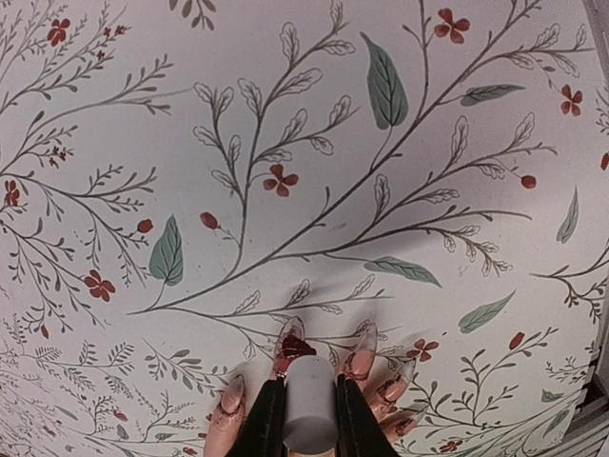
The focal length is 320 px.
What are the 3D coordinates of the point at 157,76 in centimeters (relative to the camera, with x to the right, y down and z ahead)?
(-5.7, -5.7, 10.6)

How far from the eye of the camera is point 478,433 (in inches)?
6.50

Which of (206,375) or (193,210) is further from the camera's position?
(206,375)

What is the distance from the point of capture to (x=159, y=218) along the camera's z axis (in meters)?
0.126

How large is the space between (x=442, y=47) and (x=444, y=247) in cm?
7.7

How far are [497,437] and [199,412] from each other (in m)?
0.203

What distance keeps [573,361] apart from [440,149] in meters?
0.167

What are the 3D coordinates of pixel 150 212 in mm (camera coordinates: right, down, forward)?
(-65, -6, 125)

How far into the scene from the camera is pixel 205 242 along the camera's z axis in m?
0.128

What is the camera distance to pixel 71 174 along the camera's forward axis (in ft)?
0.398

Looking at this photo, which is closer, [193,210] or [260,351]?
[193,210]

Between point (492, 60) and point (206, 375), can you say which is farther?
point (206, 375)

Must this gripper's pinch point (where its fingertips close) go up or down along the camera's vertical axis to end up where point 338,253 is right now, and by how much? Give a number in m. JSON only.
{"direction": "up", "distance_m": 0.042}

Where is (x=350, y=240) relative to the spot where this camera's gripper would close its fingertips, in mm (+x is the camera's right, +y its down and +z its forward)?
(16, -47, 31)

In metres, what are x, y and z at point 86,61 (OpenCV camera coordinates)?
(-0.094, -0.070, 0.104)

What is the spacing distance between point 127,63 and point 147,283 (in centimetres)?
9.7

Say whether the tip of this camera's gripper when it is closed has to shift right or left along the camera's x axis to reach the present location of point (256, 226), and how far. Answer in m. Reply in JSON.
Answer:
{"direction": "left", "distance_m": 0.020}

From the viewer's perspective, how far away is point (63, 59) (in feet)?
0.339

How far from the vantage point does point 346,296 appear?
132 mm

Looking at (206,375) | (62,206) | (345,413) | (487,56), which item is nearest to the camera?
(345,413)

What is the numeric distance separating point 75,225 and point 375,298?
0.144 meters

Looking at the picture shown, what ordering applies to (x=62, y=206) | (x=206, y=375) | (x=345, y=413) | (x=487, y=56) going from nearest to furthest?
(x=345, y=413) < (x=487, y=56) < (x=62, y=206) < (x=206, y=375)

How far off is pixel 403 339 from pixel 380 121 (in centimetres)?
9.6

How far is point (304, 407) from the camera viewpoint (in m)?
0.073

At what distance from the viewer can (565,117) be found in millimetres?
100

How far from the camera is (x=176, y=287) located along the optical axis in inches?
5.37

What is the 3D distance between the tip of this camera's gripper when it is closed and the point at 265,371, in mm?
63
